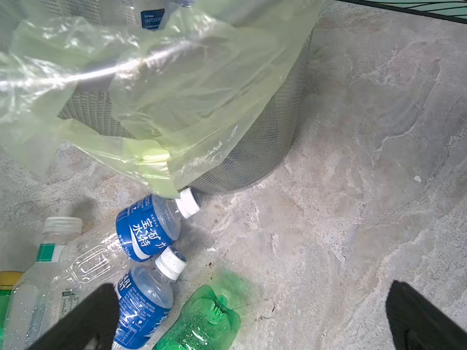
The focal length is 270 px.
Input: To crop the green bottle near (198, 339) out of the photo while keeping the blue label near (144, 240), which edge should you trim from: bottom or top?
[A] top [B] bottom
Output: [B]
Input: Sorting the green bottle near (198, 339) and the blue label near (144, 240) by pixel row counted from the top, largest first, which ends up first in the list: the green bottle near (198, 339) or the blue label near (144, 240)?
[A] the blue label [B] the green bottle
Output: [B]
